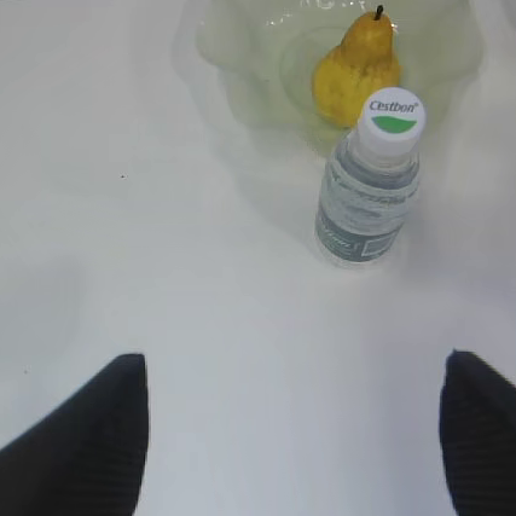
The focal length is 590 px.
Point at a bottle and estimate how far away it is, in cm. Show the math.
Location: (372, 167)
Opposite edges: (326, 165), (415, 187)
Apparent size = sqrt((415 - 326)**2 + (187 - 165)**2) = 92 px
Physical size ~ 5.3 cm
Depth = focal length * physical size / apparent size = 590 * 5.3 / 92 = 34.0 cm
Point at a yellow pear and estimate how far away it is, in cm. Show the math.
Location: (361, 65)
Opposite edges: (317, 107), (392, 38)
Apparent size = sqrt((392 - 317)**2 + (107 - 38)**2) = 102 px
Physical size ~ 7.4 cm
Depth = focal length * physical size / apparent size = 590 * 7.4 / 102 = 42.8 cm
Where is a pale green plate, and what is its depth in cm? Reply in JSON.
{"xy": [271, 23], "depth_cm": 51.5}
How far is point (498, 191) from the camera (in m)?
0.470
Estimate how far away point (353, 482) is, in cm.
39.5
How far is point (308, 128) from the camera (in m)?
0.485
